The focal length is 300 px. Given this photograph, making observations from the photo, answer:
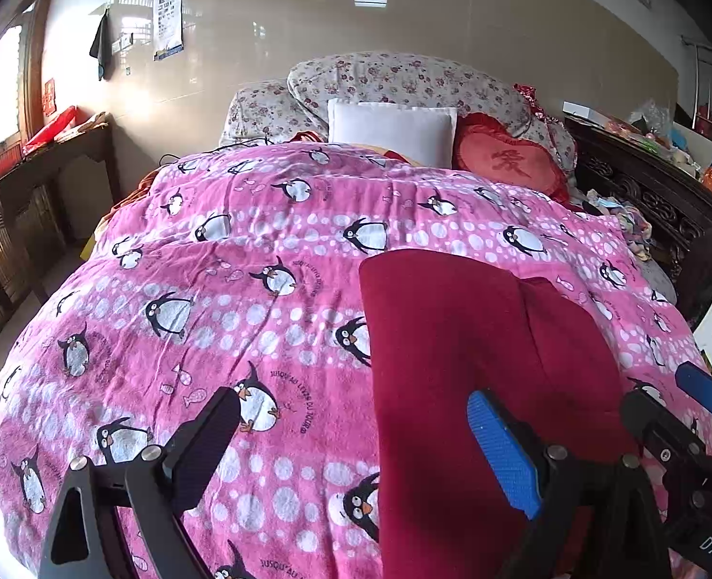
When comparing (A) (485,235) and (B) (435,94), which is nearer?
(A) (485,235)

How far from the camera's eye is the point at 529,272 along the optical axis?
0.291 m

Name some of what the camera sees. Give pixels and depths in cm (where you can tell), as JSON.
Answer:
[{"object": "pink penguin blanket", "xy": [241, 281], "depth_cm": 29.2}, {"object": "dark carved cabinet", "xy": [654, 190]}, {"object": "white pillow", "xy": [392, 129], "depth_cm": 77.5}, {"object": "red heart cushion", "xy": [509, 163], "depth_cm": 77.8}, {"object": "dark red garment", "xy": [453, 347], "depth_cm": 16.3}, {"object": "wooden side table", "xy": [43, 175]}]

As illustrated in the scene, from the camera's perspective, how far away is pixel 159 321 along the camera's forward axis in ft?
0.769

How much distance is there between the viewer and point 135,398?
0.576 ft

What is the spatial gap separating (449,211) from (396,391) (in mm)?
280

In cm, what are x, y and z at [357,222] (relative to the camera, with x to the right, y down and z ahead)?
(0.2, -8.0, 34.6)

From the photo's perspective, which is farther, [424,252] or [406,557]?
[424,252]

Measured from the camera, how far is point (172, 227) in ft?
1.149

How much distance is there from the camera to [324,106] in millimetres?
863

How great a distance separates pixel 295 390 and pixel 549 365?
0.178m

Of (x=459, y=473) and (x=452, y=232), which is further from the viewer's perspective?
(x=452, y=232)

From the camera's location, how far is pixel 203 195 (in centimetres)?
35.3

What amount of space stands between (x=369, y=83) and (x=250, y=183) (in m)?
0.751

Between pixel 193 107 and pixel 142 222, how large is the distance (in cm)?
116.6

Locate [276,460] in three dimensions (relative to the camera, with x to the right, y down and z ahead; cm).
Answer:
(-5.1, 11.0, 16.3)

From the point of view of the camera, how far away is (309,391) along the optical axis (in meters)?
0.207

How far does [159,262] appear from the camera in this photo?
27.9 cm
